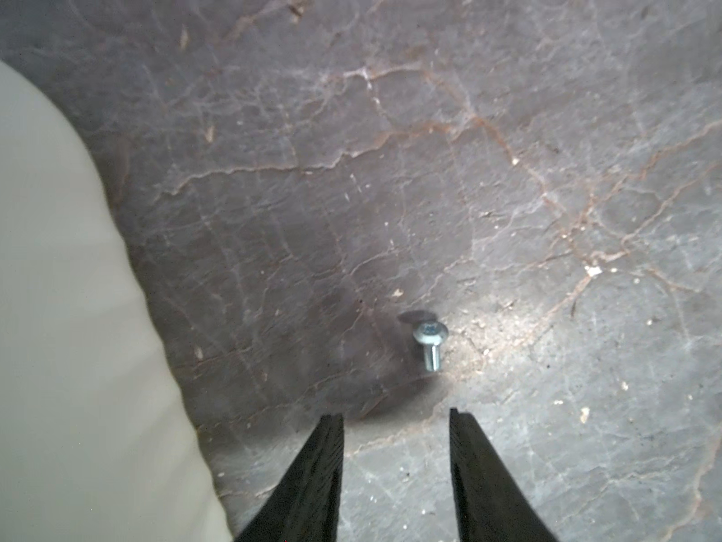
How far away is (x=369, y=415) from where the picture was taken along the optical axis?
113 mm

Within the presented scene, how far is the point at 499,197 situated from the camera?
3.79 inches

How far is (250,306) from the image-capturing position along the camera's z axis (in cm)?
10.6

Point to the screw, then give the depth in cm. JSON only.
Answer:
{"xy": [431, 343], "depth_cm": 10.7}

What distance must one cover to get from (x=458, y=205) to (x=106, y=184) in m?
0.109

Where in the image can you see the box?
(48,329)

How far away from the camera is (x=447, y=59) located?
3.50 inches

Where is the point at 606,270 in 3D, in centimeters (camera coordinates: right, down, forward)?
(8.9, 0.0, 10.0)

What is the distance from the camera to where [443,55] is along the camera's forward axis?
0.291 feet

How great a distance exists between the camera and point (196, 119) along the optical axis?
9.4cm

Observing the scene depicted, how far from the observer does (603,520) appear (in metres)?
0.121

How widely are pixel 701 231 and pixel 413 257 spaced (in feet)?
0.348

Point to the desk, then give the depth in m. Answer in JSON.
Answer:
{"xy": [563, 188], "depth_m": 0.095}

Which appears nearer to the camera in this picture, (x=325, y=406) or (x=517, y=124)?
(x=517, y=124)

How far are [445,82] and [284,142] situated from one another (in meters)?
0.053

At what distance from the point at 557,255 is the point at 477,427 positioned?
6.1 centimetres

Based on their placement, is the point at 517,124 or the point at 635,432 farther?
the point at 635,432

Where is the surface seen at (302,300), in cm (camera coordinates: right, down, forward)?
(-1.9, 0.9, 10.5)

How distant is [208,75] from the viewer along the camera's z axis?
9.2cm
